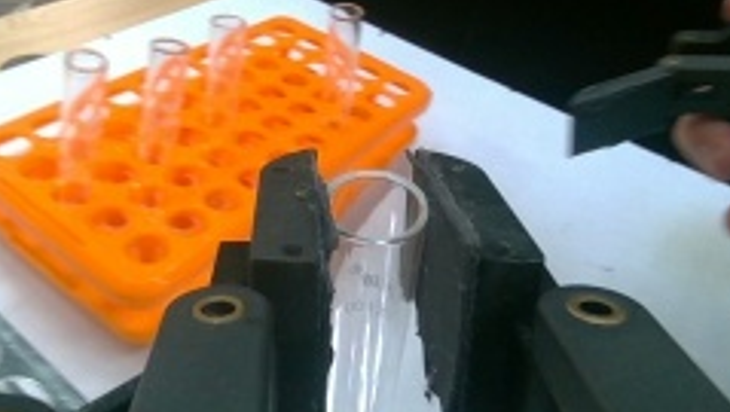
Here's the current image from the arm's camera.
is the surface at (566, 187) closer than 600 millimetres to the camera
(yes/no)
Yes
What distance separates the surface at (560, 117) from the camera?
Roughly 523 millimetres
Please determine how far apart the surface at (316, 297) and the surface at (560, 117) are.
Roughly 476 millimetres
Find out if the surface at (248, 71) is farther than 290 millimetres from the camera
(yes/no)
Yes
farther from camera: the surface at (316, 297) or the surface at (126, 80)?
The surface at (126, 80)
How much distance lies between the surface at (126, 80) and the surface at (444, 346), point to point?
Roughly 303 millimetres
